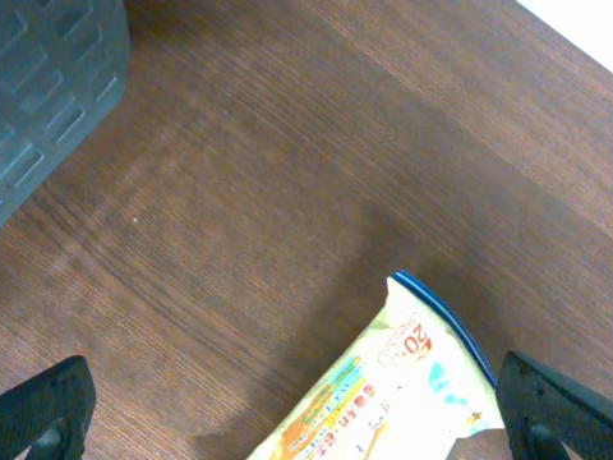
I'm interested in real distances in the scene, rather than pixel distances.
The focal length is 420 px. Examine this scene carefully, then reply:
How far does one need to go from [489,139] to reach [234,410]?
0.299 m

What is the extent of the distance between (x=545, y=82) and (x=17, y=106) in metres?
0.410

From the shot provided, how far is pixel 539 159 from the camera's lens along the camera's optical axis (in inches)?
14.28

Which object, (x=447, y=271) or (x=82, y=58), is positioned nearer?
(x=82, y=58)

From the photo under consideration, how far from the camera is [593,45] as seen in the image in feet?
1.272

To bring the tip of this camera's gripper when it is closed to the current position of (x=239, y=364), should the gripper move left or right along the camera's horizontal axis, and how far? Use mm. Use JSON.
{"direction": "left", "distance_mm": 44}

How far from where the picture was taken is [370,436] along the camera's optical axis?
10.44 inches

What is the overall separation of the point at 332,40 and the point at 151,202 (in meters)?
0.202

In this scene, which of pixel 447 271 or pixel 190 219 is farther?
pixel 447 271

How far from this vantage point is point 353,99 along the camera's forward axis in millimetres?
344

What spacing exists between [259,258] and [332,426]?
12.3 cm

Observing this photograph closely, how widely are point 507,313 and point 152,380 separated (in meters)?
0.271

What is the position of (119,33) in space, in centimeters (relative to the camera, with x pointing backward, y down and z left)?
(-24.1, -11.6, 11.0)

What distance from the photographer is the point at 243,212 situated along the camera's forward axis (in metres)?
0.310

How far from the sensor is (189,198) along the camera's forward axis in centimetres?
30.5

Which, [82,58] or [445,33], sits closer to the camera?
[82,58]

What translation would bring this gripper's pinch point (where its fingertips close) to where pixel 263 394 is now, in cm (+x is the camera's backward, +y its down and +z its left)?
(-19.2, 8.0, 2.7)

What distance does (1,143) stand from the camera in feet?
0.664

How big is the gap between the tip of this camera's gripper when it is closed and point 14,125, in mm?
199

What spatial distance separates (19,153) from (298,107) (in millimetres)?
196

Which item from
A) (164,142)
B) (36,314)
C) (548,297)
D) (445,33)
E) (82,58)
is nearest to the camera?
(82,58)

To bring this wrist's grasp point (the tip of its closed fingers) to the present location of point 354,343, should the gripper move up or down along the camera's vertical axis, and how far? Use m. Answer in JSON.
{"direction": "down", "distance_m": 0.041}

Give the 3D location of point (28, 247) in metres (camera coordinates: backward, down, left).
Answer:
(-0.280, 0.012, 0.191)

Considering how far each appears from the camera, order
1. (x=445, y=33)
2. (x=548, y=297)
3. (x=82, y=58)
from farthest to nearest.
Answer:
(x=445, y=33) → (x=548, y=297) → (x=82, y=58)

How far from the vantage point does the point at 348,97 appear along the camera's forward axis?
0.344 meters

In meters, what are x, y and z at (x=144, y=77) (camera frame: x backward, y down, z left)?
(-0.318, -0.118, 0.125)

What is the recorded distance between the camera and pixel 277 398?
28.8 centimetres
